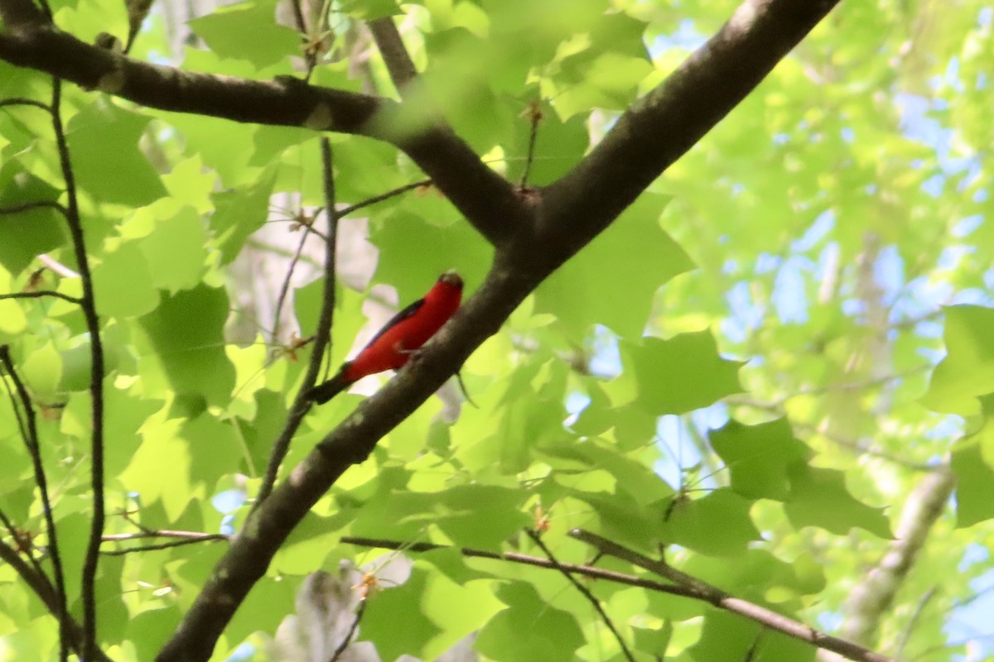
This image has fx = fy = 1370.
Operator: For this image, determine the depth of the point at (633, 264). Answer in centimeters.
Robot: About 103.8 centimetres.
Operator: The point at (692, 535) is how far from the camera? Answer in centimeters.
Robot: About 96.7 centimetres.
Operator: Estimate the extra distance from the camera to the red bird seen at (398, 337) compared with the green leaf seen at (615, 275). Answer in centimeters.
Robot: About 18.0 centimetres.
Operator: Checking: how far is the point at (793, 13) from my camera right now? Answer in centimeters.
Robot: About 84.0 centimetres.
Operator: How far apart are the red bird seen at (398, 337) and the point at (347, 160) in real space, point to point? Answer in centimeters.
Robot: About 20.7 centimetres.
